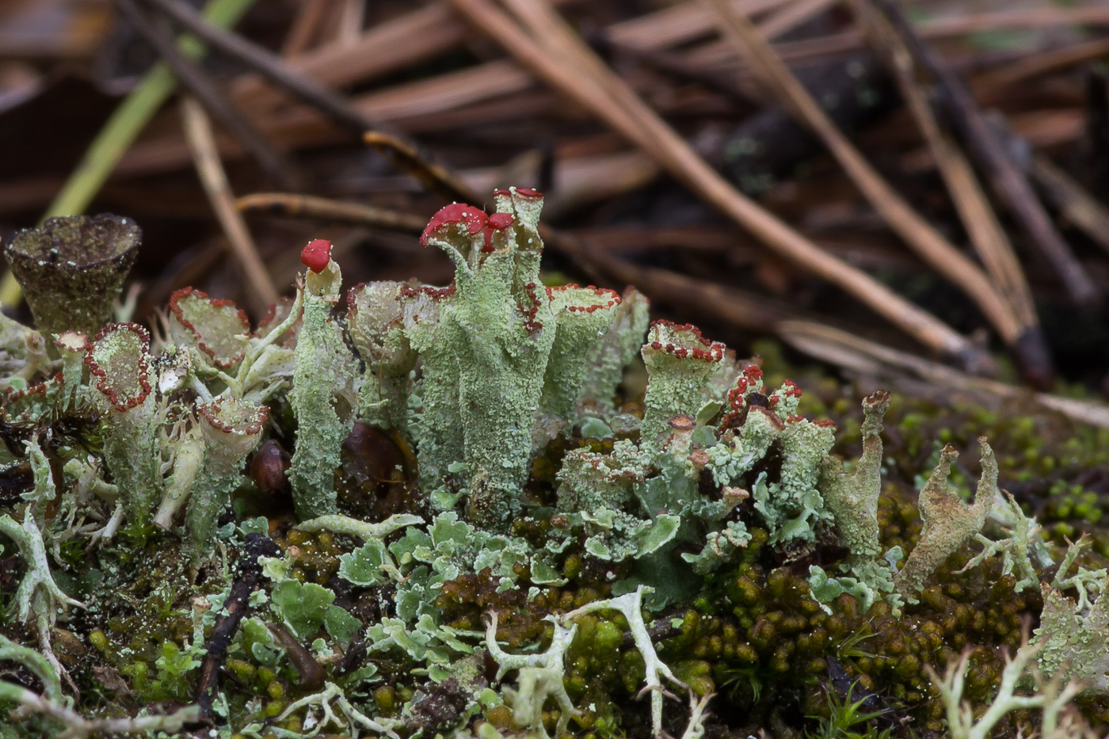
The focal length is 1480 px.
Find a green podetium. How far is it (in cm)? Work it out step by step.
Pixel: (484, 354)
Opposite edges: (470, 517), (501, 191)
Apparent size = √((501 - 470)² + (517 - 191)²) = 327 px
True size ≈ 2.1 cm
Depth = focal length · true size / apparent size = 1480 · 2.1 / 327 = 9.5 cm
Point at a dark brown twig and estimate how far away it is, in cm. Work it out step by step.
Pixel: (232, 619)
Opposite edges: (201, 716), (263, 536)
Apparent size = √((263 - 201)² + (716 - 536)²) = 190 px
True size ≈ 1.2 cm
Depth = focal length · true size / apparent size = 1480 · 1.2 / 190 = 9.3 cm
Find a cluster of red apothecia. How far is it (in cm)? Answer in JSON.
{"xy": [689, 351], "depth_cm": 9.2}
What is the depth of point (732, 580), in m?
0.093
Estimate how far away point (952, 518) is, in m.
0.095
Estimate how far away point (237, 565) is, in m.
0.095
